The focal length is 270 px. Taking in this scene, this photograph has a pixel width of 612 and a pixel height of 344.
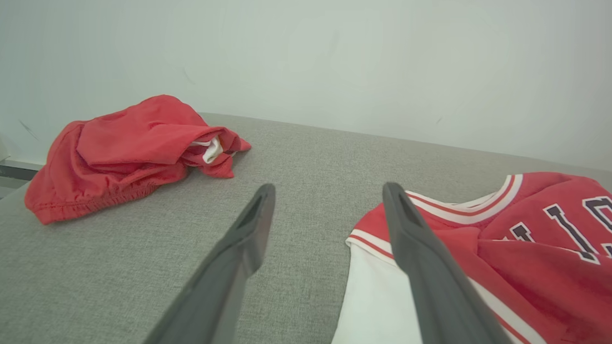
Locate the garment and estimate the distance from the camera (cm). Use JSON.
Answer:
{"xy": [552, 261], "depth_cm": 17.6}

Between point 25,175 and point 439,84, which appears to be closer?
point 439,84

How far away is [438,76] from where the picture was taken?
57.0cm

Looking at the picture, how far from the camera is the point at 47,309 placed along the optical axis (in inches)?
7.10

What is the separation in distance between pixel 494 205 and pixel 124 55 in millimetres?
750

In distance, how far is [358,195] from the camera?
0.959 ft

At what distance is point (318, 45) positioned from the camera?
22.42 inches

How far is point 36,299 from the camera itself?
0.185 m

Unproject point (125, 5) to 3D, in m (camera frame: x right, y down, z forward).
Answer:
(-0.366, -0.340, 0.574)

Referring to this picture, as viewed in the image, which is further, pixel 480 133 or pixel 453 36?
pixel 480 133

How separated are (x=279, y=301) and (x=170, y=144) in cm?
16.9

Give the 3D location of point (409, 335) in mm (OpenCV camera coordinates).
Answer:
(71, 113, 175)

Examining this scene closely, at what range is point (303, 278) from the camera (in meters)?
0.207

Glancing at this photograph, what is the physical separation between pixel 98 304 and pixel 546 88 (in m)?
0.813

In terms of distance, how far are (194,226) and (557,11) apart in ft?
2.429

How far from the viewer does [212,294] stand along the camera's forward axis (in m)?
0.066

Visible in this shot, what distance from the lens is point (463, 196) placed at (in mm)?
308
